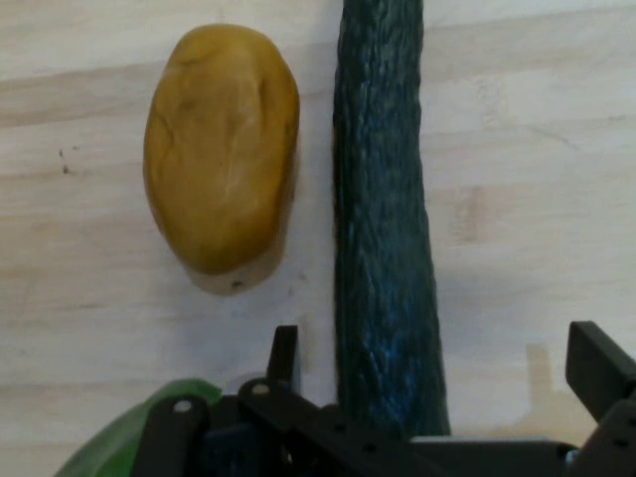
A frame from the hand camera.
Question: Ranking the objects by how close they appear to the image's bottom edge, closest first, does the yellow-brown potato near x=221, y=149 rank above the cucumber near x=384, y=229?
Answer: no

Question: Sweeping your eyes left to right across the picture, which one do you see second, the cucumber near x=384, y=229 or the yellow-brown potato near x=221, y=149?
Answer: the cucumber

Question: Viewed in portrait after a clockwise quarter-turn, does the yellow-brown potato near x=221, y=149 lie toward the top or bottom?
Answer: top

